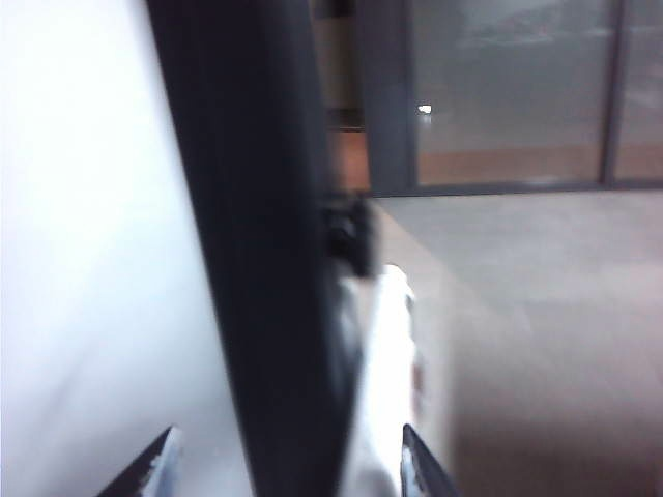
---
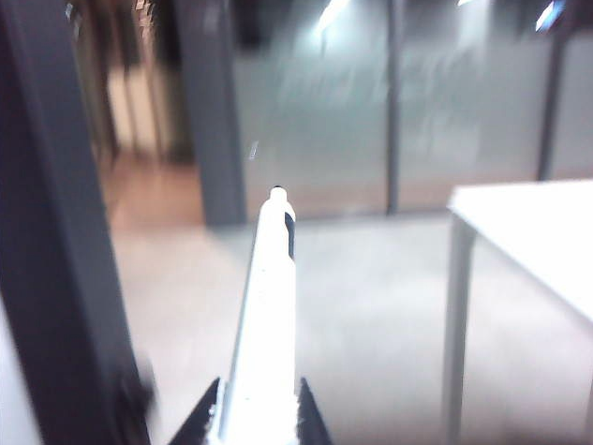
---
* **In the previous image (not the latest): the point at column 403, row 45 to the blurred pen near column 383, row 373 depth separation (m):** 2.26
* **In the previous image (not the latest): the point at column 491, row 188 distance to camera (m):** 2.66
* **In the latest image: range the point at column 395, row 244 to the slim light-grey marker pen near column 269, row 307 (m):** 2.58
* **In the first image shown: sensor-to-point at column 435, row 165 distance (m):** 2.64
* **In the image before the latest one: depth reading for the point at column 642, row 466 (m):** 1.05
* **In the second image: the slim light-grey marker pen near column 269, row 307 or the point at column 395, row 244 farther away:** point at column 395, row 244
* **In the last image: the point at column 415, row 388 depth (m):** 1.43
